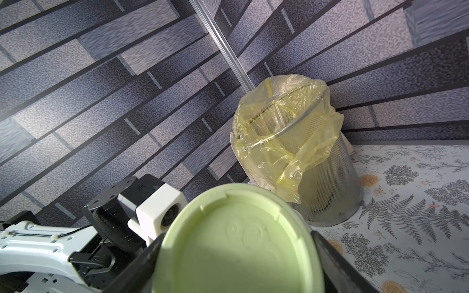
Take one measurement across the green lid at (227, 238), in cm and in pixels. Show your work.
True span ≈ 7.6 cm
Edge pixels: (164, 238), (311, 238)
Span in pixels = 311 − 164 = 147 px
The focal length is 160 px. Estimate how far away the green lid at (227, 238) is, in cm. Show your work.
Distance = focal length × true span ÷ span in pixels = 160 × 7.6 ÷ 147 = 8.3 cm
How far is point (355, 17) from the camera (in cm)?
39.0
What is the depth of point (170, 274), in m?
0.076
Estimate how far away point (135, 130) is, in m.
0.626
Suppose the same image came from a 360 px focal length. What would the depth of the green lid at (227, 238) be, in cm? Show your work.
Distance = focal length × true span ÷ span in pixels = 360 × 7.6 ÷ 147 = 18.6 cm
